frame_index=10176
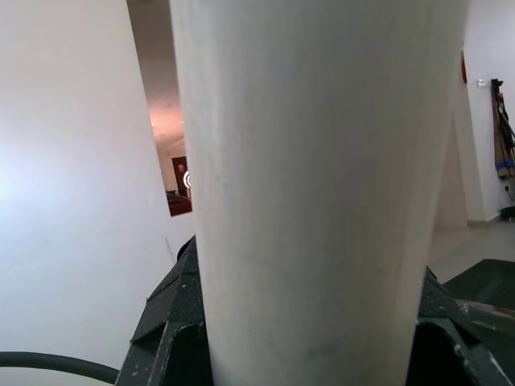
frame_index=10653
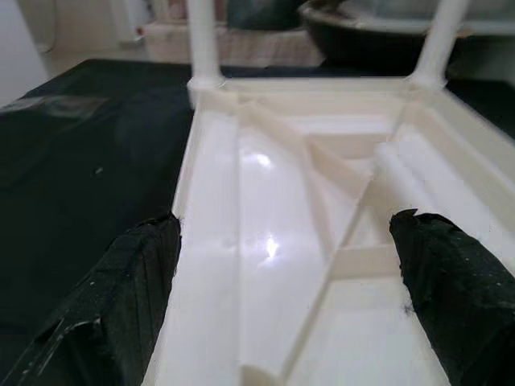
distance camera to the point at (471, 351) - 6.6 cm
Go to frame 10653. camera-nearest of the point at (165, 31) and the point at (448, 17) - the point at (448, 17)
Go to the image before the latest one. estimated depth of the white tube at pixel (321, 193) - 4.7 cm
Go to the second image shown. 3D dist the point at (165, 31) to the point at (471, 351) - 103.1 cm
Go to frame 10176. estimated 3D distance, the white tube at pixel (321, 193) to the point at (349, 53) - 1.9 cm
